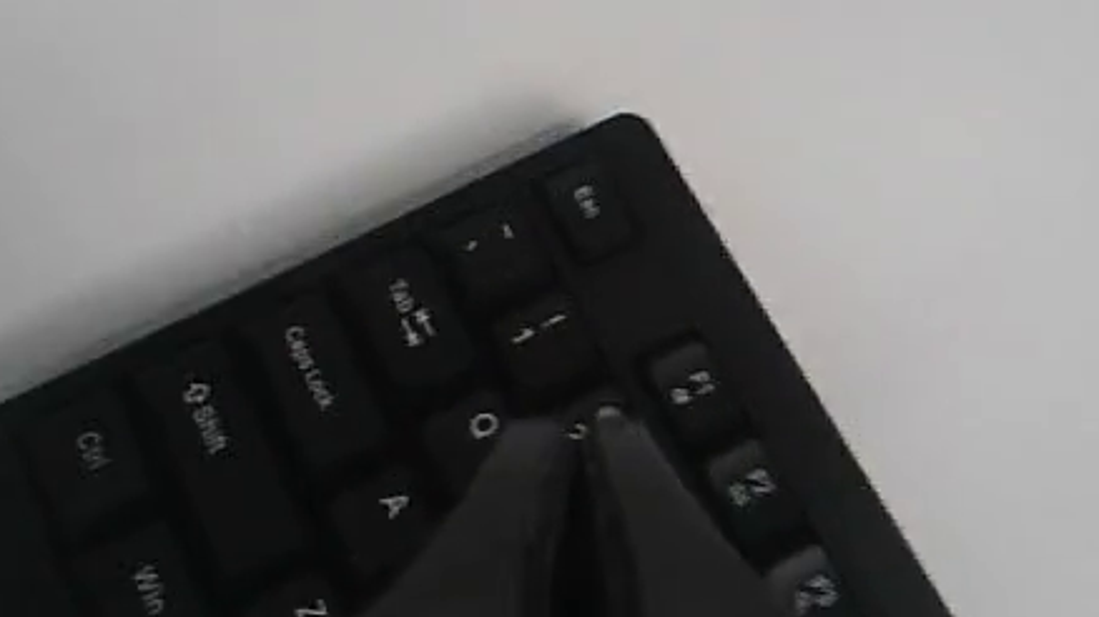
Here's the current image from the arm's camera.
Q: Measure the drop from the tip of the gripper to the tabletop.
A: 10 cm
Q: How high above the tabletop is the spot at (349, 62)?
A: 0 cm
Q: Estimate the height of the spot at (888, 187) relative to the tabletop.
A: 0 cm
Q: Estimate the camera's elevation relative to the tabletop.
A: 23 cm
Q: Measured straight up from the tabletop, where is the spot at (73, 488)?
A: 2 cm
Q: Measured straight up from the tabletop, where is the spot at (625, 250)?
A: 2 cm
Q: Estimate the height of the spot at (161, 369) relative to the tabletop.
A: 2 cm
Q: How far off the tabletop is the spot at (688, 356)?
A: 2 cm
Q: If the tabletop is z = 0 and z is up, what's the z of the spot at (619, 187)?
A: 2 cm
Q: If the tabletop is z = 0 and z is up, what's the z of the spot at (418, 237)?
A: 2 cm
